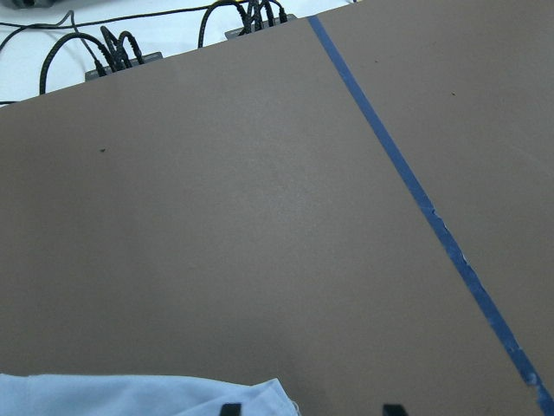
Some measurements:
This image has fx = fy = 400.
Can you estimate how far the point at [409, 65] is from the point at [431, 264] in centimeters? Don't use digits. nineteen centimetres
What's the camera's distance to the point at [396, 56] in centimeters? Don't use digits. thirty-six centimetres
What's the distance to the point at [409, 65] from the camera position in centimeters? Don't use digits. thirty-six centimetres
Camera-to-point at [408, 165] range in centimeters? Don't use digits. thirty-one centimetres
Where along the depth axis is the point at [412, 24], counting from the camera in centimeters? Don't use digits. thirty-eight centimetres
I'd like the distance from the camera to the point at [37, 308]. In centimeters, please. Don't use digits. twenty-seven centimetres
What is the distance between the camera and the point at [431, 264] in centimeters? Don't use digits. twenty-eight centimetres
